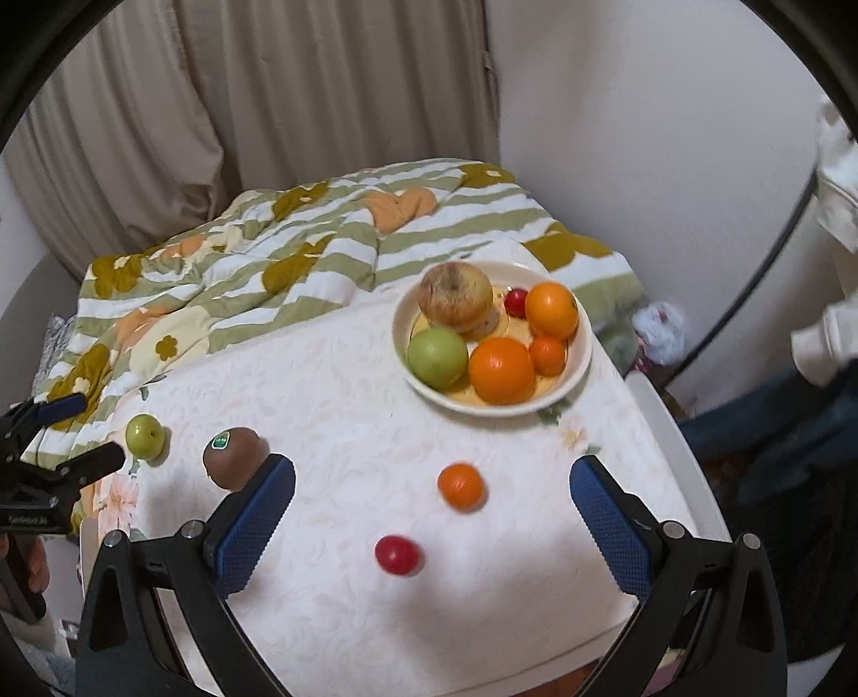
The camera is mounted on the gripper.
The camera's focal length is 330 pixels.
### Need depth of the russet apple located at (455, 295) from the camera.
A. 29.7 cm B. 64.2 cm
A

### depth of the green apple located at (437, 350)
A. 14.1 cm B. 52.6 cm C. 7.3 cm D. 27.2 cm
D

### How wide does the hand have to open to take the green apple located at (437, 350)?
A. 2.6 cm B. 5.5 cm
B

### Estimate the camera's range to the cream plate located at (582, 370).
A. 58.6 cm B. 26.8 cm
B

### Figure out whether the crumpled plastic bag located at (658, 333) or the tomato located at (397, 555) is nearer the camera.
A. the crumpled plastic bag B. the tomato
B

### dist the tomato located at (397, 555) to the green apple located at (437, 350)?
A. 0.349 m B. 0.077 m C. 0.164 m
C

